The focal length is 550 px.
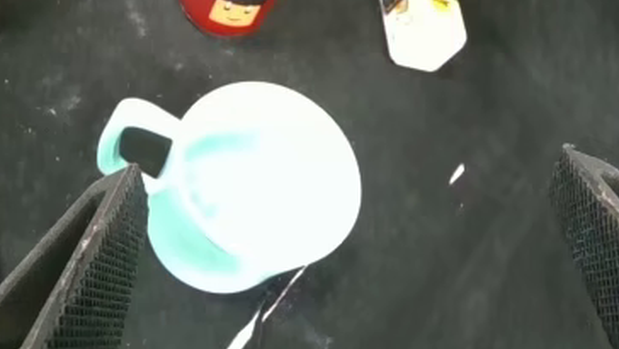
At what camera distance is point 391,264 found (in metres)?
0.34

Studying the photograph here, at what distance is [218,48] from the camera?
0.34 meters

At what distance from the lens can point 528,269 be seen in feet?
1.28

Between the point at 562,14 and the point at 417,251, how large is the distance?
1.026ft

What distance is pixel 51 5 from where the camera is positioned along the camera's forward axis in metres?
0.30

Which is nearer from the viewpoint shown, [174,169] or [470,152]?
[174,169]

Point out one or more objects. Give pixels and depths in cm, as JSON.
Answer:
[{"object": "teal cup", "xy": [247, 188], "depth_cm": 21.3}]

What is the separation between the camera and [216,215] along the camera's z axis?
8.01 inches

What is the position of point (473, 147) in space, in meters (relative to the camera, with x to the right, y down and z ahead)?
(0.122, -0.020, 0.411)

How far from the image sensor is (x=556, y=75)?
1.604 feet

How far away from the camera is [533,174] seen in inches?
16.89

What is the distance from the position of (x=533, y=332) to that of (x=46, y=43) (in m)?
0.35

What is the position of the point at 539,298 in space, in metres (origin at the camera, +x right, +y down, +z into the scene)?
(0.163, 0.088, 0.387)

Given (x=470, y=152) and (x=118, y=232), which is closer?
(x=118, y=232)

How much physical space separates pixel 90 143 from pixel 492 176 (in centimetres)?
27.9

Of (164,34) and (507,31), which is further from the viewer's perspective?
(507,31)

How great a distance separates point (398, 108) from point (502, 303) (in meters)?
0.15

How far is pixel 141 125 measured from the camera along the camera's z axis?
209mm
